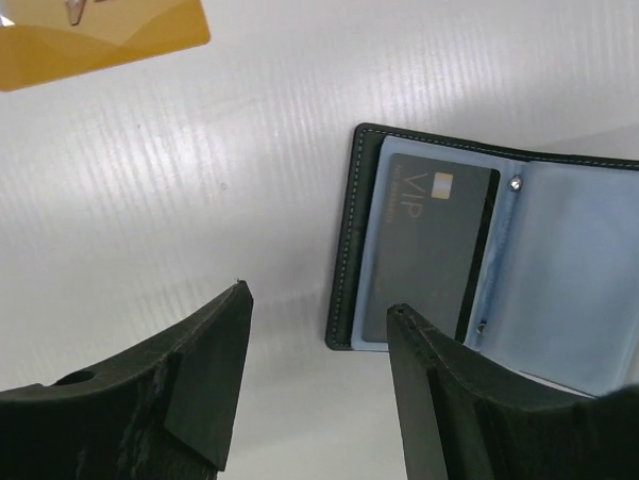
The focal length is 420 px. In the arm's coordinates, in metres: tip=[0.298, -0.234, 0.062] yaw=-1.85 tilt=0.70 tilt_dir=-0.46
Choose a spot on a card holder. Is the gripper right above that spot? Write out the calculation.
Card holder: at (557, 286)
Where the gripper would land: (306, 282)
Gap right in the image: about 0.108 m
Gap up in the image: about 0.000 m
Image right, in the arm's axes = (cos(yaw), sin(yaw)) = (cos(-1.85), sin(-1.85)) = (-0.276, -0.961)
Image up, in the arm's axes = (-sin(yaw), cos(yaw)) = (0.961, -0.276)
Move = gap right * image right + gap up * image up = 0.108 * (-0.276, -0.961) + 0.000 * (0.961, -0.276) = (-0.030, -0.104) m
Goal = tip + move = (0.298, -0.234) + (-0.030, -0.104) = (0.268, -0.338) m
Distance to move = sqrt((-0.030)^2 + (-0.104)^2) = 0.108 m
Lined up (within 0.02 m)? 0.108 >= 0.02, so no
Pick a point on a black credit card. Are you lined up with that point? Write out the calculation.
Black credit card: at (439, 202)
Where the gripper would land: (306, 282)
Gap right in the image: about 0.058 m
Gap up in the image: about 0.035 m
Image right, in the arm's axes = (cos(yaw), sin(yaw)) = (cos(-1.85), sin(-1.85)) = (-0.276, -0.961)
Image up, in the arm's axes = (-sin(yaw), cos(yaw)) = (0.961, -0.276)
Move = gap right * image right + gap up * image up = 0.058 * (-0.276, -0.961) + 0.035 * (0.961, -0.276) = (0.018, -0.065) m
Goal = tip + move = (0.298, -0.234) + (0.018, -0.065) = (0.316, -0.299) m
Distance to move = sqrt(0.018^2 + (-0.065)^2) = 0.067 m
Lined up (within 0.02 m)? 0.067 >= 0.02, so no
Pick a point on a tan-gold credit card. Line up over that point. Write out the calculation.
Tan-gold credit card: at (45, 39)
Where the gripper would land: (306, 282)
Gap right in the image: about -0.100 m
Gap up in the image: about 0.100 m
Image right, in the arm's axes = (cos(yaw), sin(yaw)) = (cos(-1.85), sin(-1.85)) = (-0.276, -0.961)
Image up, in the arm's axes = (-sin(yaw), cos(yaw)) = (0.961, -0.276)
Move = gap right * image right + gap up * image up = -0.100 * (-0.276, -0.961) + 0.100 * (0.961, -0.276) = (0.124, 0.069) m
Goal = tip + move = (0.298, -0.234) + (0.124, 0.069) = (0.422, -0.165) m
Distance to move = sqrt(0.124^2 + 0.069^2) = 0.142 m
Already lined up (within 0.02 m)? 0.142 >= 0.02, so no
